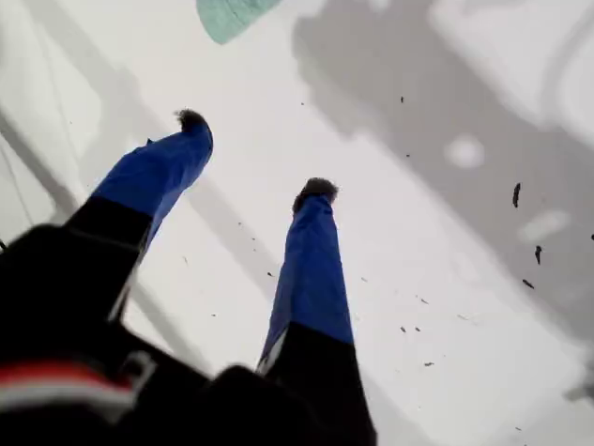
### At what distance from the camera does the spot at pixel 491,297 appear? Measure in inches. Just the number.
9.0

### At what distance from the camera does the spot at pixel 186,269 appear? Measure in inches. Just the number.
14.1

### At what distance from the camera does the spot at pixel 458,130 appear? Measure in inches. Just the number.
7.7

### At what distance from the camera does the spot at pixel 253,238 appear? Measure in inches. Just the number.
11.8

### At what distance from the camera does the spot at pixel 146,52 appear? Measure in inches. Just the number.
10.7

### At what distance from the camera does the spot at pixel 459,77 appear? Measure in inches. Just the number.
7.3

